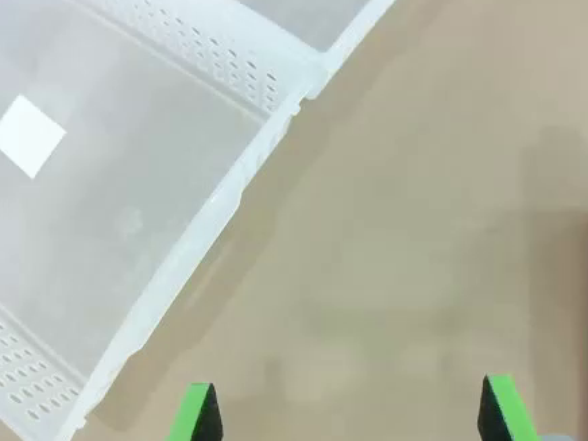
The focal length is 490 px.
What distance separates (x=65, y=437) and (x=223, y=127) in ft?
0.608

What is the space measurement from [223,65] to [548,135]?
0.680ft

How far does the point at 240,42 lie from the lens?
229 millimetres

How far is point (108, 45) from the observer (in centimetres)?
28.9

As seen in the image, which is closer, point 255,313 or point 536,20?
point 255,313

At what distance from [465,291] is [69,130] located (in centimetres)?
25.7

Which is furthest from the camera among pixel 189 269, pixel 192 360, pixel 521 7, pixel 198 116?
pixel 521 7

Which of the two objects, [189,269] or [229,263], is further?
[229,263]

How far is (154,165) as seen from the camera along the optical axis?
277mm

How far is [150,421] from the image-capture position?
255mm

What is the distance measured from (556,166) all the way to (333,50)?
6.79 inches

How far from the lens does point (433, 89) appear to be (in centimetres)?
29.0

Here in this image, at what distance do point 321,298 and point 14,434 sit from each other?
8.31 inches

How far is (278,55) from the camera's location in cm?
21.8

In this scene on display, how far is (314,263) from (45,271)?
15.9cm

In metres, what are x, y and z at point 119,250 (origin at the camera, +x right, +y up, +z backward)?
(-0.099, -0.016, -0.268)

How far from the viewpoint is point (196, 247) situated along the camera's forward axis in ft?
0.657

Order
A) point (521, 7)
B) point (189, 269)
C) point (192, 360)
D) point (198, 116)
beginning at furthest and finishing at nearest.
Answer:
point (521, 7) > point (198, 116) > point (192, 360) > point (189, 269)

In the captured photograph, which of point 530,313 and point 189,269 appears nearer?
point 189,269

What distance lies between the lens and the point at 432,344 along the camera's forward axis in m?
0.266

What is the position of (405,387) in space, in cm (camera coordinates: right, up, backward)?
(6.2, -9.4, -26.2)

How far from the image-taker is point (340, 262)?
10.70 inches

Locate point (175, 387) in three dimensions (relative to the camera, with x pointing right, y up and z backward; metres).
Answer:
(-0.067, -0.092, -0.259)
